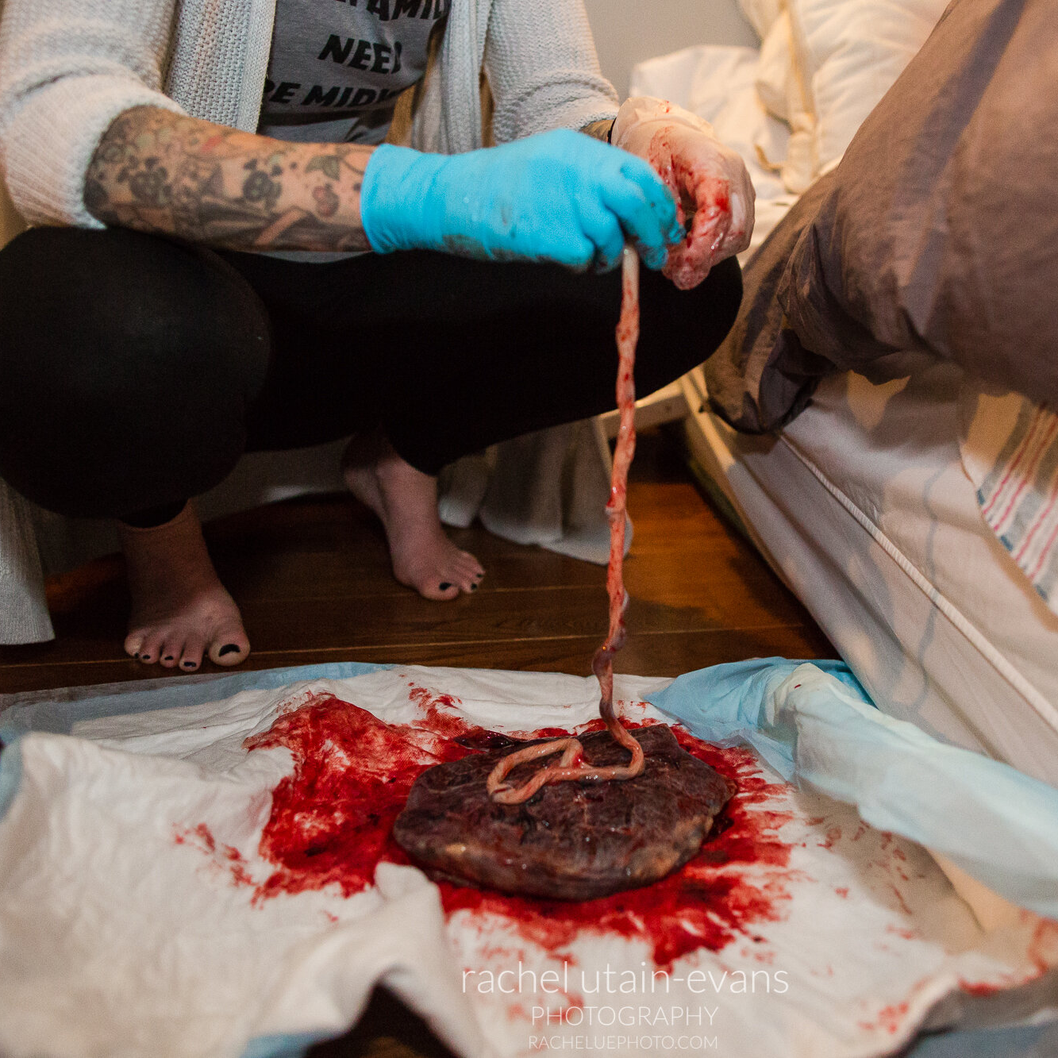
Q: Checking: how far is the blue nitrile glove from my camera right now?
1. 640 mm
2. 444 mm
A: 1. 640 mm
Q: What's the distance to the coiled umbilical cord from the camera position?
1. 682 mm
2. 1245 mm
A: 1. 682 mm
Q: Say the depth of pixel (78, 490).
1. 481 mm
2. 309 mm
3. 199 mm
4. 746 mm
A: 4. 746 mm
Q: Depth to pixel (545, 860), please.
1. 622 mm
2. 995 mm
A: 1. 622 mm
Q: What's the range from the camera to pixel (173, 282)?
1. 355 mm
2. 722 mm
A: 2. 722 mm
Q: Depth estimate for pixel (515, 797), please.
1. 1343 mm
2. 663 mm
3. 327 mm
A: 2. 663 mm
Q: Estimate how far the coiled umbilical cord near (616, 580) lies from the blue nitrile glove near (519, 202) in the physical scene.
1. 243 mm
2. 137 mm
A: 1. 243 mm
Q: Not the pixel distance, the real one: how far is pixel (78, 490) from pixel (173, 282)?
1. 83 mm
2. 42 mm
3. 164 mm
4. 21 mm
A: 3. 164 mm
